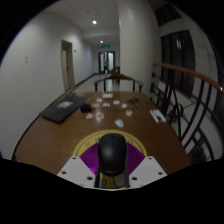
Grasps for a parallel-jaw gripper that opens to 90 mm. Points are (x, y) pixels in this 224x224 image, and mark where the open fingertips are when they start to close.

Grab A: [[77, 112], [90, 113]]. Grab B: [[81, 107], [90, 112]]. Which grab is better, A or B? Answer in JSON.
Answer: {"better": "B", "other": "misses"}

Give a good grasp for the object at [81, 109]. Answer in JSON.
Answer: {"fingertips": [[77, 110], [93, 107]]}

